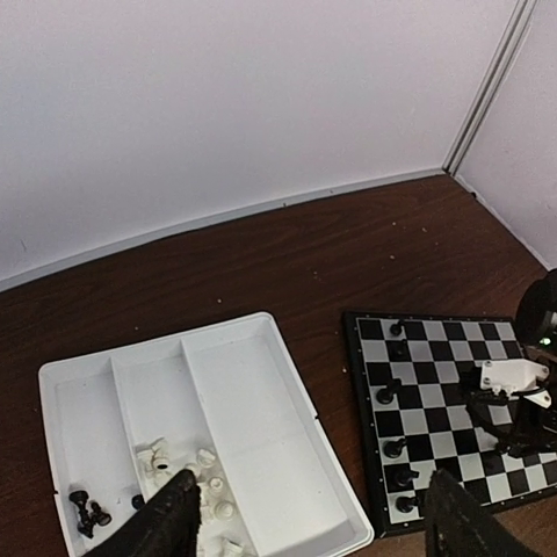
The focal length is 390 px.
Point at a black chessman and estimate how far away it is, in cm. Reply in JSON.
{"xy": [385, 395], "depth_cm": 42.3}
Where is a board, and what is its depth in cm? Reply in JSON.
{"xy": [432, 348], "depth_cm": 49.1}
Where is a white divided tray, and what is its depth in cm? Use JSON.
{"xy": [218, 388], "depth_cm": 41.3}
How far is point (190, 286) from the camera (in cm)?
49.6
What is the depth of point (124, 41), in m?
0.332
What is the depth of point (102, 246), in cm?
51.3
